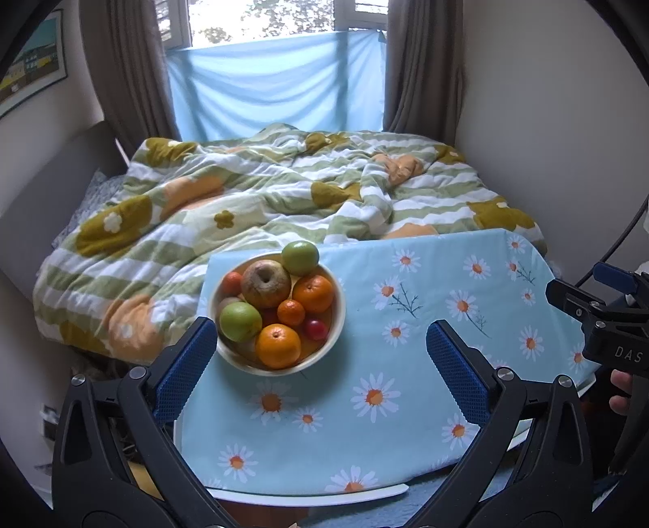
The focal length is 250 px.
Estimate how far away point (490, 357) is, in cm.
29.1
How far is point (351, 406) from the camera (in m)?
0.269
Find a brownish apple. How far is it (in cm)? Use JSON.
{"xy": [266, 283], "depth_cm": 33.6}
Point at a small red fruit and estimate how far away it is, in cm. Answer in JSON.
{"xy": [316, 329], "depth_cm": 31.6}
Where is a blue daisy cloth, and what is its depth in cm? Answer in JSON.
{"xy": [405, 365], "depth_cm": 30.2}
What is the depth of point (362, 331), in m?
0.343
